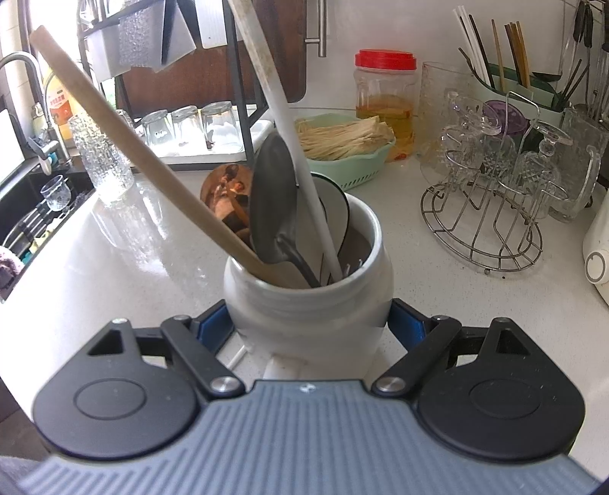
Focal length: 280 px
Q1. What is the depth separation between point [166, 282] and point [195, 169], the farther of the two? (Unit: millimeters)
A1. The gap is 158 millimeters.

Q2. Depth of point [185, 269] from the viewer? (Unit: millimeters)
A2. Its depth is about 272 millimeters.

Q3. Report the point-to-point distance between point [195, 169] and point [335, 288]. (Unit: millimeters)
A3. Around 402 millimeters, point to point.

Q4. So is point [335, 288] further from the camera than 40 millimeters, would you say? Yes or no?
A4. yes

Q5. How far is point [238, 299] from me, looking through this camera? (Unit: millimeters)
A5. I'd say 95 millimeters.

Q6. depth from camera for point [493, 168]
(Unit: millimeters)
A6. Around 271 millimeters.

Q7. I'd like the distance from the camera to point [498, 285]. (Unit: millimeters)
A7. Its depth is about 232 millimeters.

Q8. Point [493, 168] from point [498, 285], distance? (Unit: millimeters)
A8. Estimated: 137 millimeters.

